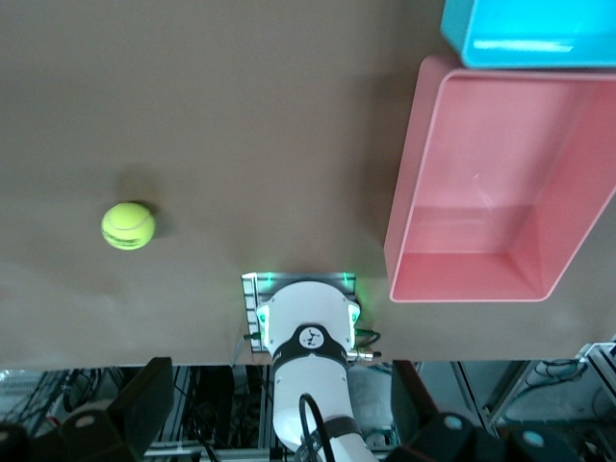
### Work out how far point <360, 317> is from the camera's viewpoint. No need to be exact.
30 in

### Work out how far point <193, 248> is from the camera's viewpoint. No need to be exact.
25 in

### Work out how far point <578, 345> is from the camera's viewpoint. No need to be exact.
34 in

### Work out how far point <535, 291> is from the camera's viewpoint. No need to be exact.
23 in

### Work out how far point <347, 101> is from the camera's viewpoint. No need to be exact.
19 in

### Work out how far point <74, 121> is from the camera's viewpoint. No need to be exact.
19 in

